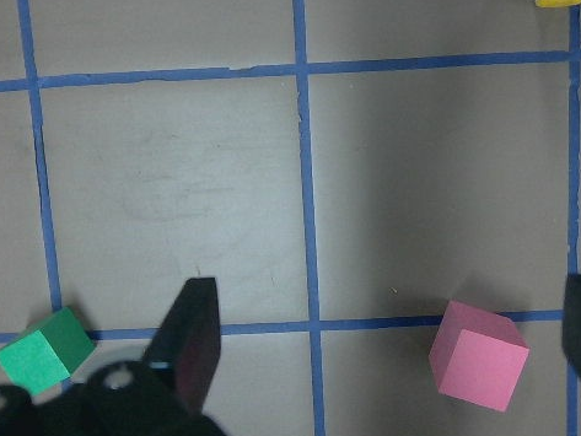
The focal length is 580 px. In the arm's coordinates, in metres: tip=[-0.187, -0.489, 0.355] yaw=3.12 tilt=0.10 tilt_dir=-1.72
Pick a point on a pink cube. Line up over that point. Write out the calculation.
Pink cube: pixel (479, 353)
Where the gripper would land: (366, 149)
Error right in the picture ≈ 0.091 m
Error up in the picture ≈ -0.163 m
Picture right, in the arm's axes = (cos(yaw), sin(yaw)) = (cos(3.12), sin(3.12)) = (-1.000, 0.022)
Picture up, in the arm's axes = (-sin(yaw), cos(yaw)) = (-0.022, -1.000)
Move = error right * picture right + error up * picture up = 0.091 * (-1.000, 0.022) + (-0.163) * (-0.022, -1.000) = (-0.087, 0.165) m
Goal = tip + move = (-0.187, -0.489) + (-0.087, 0.165) = (-0.274, -0.324) m
Distance to move = sqrt((-0.087)^2 + 0.165^2) = 0.187 m
Lined up before the move (within 0.02 m)? 0.187 >= 0.02, so no
